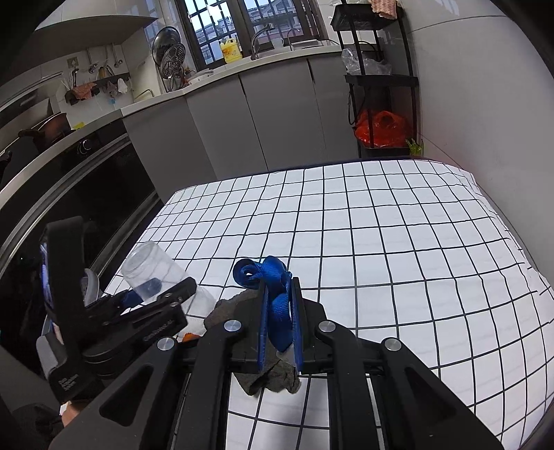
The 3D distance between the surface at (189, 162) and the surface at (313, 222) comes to 99.6 cm.
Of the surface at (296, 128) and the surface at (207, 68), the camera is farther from the surface at (207, 68).
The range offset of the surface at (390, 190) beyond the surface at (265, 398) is 17.1 cm.
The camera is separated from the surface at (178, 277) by 18.9 cm.
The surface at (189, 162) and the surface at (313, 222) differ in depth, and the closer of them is the surface at (313, 222).
